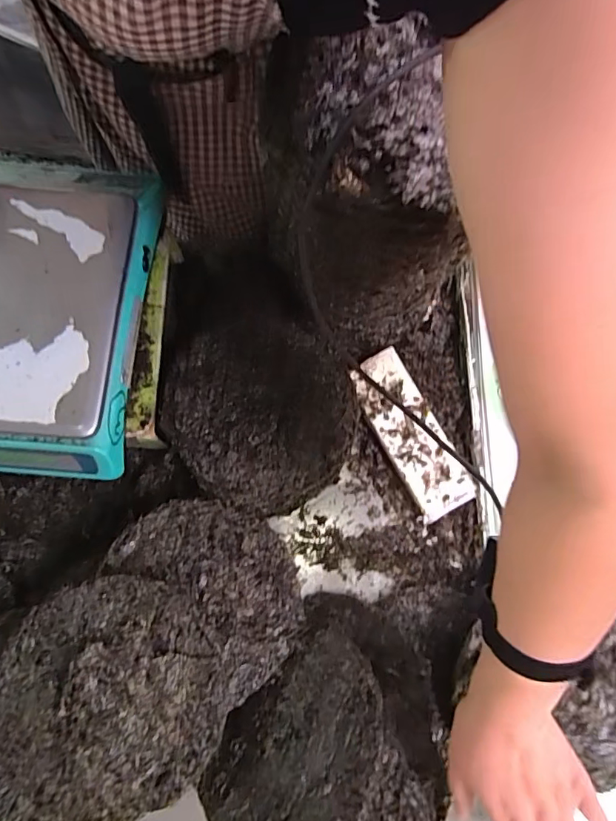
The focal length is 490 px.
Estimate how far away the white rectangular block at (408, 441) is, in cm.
59.6
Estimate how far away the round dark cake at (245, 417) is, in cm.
51.7
